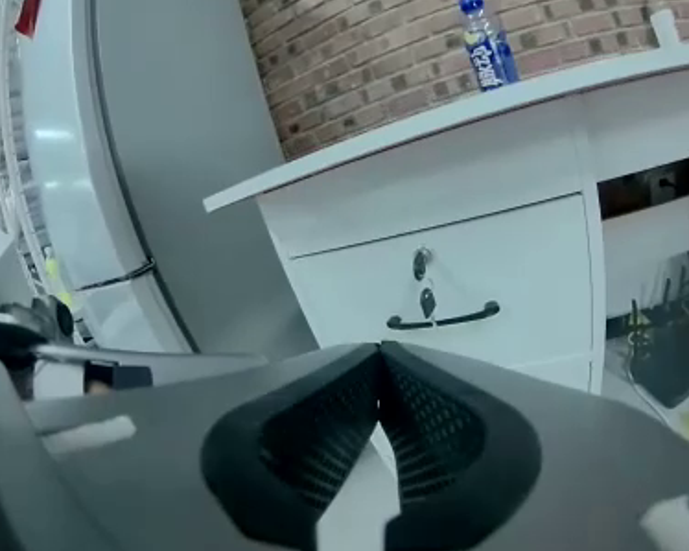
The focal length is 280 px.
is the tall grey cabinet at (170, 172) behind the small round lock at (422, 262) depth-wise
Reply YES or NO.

YES

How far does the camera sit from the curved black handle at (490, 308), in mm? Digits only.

245

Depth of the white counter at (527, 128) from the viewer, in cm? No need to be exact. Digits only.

17

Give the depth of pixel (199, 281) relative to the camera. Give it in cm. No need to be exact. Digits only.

53

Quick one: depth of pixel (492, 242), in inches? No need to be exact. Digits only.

9

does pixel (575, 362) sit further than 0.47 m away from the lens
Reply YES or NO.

NO

